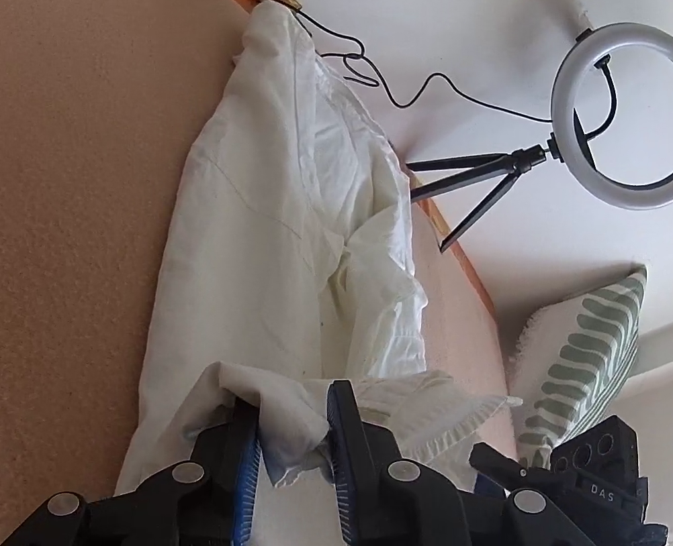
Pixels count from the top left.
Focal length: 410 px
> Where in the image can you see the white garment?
x=277, y=217
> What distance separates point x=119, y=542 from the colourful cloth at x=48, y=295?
The camera can't see the colourful cloth from here.
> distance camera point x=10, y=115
0.118 m
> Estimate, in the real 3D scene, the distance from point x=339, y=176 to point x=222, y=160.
0.116 m
